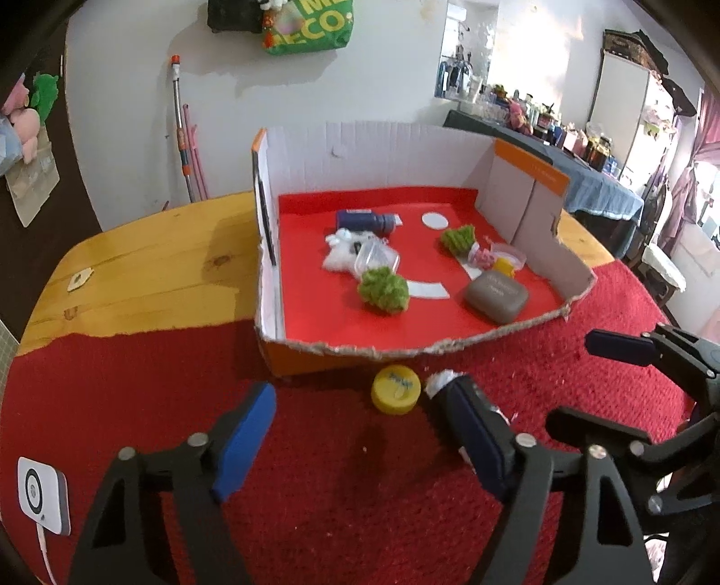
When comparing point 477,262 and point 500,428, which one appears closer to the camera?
point 500,428

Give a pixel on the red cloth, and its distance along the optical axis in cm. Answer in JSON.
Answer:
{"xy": [134, 383], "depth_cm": 15.1}

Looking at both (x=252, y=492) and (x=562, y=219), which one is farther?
(x=562, y=219)

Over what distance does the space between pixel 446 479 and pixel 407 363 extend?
82 millimetres

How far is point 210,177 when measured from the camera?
0.999 meters

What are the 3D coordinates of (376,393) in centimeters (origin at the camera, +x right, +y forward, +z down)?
(0.9, 15.5, 4.7)

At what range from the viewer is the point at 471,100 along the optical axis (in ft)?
3.105

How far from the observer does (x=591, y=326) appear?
0.695 feet

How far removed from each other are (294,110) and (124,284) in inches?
41.54

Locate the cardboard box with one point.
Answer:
(405, 348)

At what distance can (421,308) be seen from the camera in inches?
8.28

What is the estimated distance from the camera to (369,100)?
37.19 inches

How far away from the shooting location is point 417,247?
26.9 centimetres

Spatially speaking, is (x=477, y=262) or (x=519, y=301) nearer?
(x=519, y=301)

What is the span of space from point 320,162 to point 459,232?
160 millimetres

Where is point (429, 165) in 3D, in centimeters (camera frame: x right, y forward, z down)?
(8.2, 28.6, -17.4)

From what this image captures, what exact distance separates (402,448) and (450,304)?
0.120 meters

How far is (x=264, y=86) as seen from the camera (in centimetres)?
77.6

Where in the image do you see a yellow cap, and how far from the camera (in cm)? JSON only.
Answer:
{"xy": [396, 389], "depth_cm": 15.7}

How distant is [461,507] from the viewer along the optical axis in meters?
0.120
